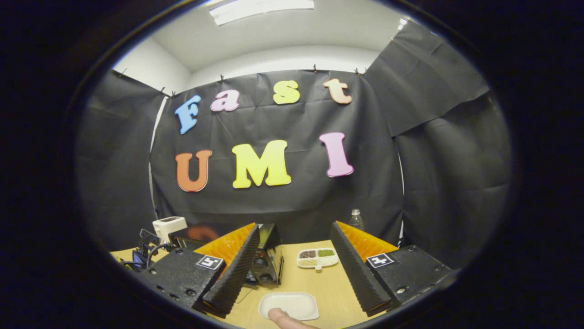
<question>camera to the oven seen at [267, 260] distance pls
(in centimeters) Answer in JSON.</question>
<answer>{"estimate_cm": 30.5}</answer>
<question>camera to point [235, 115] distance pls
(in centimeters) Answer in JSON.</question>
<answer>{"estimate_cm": 88.6}</answer>
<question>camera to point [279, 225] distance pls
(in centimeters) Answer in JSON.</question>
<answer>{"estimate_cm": 77.6}</answer>
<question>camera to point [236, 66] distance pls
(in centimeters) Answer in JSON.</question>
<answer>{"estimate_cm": 108.9}</answer>
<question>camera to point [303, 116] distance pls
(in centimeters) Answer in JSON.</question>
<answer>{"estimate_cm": 90.1}</answer>
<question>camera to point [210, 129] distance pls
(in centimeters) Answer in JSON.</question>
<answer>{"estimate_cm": 86.1}</answer>
